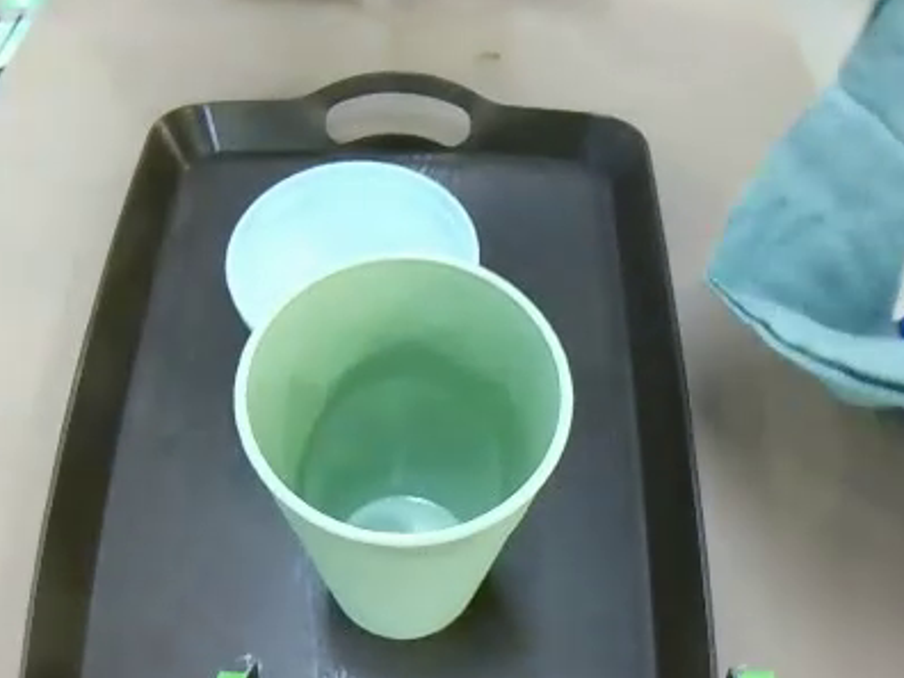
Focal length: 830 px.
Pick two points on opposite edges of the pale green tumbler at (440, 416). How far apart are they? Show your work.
Actual span ≈ 8.4 cm
Edges: (284, 512), (558, 344)
Apparent span = √((558 - 284)² + (512 - 344)²) = 321 px
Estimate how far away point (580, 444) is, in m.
0.39
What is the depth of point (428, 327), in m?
0.25
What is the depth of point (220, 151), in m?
0.45
